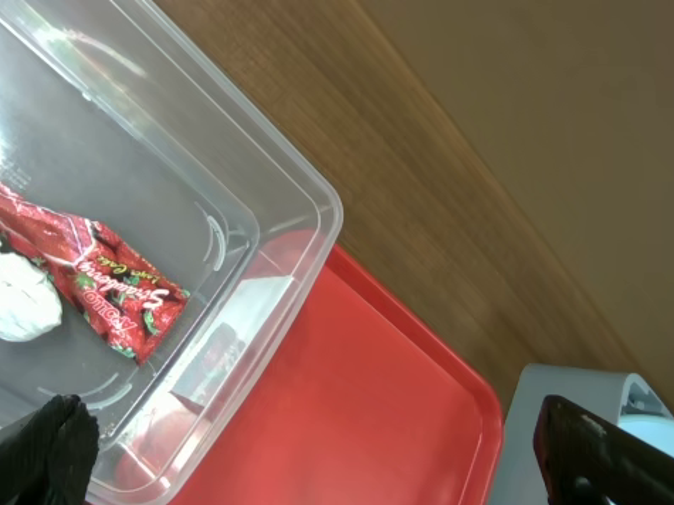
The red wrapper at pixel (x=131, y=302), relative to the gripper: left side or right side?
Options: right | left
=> left
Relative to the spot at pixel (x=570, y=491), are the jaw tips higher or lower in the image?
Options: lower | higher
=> higher
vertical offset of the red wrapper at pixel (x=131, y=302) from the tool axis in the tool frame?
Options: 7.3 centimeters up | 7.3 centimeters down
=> 7.3 centimeters down
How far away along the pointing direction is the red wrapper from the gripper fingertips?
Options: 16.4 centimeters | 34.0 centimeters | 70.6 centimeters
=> 16.4 centimeters
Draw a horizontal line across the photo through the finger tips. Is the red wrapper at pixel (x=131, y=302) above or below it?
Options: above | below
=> above
